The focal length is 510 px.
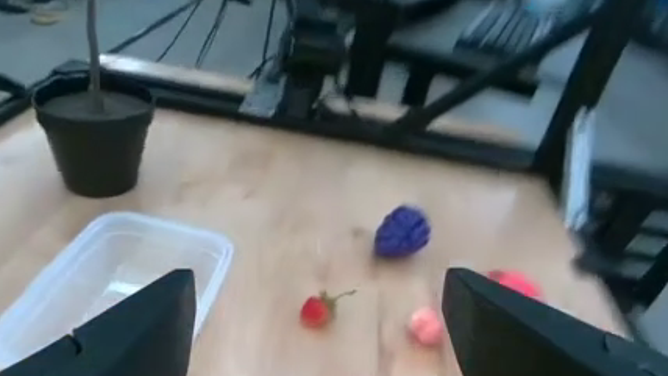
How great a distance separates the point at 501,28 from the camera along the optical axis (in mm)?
1129

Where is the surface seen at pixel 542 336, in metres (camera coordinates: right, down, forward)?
(0.030, 0.022, 0.077)

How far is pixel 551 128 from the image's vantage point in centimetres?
72.9

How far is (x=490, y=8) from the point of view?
51.21 inches

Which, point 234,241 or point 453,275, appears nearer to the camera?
point 453,275

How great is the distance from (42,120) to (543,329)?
51.1 centimetres

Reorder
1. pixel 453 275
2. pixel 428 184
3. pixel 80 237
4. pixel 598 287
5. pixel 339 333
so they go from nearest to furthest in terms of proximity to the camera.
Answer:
pixel 453 275 < pixel 80 237 < pixel 339 333 < pixel 598 287 < pixel 428 184

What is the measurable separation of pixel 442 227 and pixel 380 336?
0.21 metres

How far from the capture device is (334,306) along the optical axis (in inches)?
17.03

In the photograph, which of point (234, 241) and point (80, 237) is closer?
point (80, 237)

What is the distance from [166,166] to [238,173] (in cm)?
8.8

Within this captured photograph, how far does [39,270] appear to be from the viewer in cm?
41.2

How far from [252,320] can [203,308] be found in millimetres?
71

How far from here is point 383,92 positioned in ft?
3.72

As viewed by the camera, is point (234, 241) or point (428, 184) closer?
point (234, 241)

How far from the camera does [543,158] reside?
746 mm

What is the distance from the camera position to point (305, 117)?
0.75 metres

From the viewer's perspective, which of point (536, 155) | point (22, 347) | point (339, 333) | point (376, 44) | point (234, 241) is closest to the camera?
point (22, 347)

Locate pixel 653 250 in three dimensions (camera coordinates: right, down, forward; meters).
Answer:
(0.459, 0.092, 0.777)

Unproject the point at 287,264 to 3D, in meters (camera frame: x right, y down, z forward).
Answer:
(-0.045, 0.074, 0.486)

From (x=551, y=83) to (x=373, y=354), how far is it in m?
0.77

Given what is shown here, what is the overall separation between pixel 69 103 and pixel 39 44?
331.7 cm

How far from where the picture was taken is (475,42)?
3.412 feet
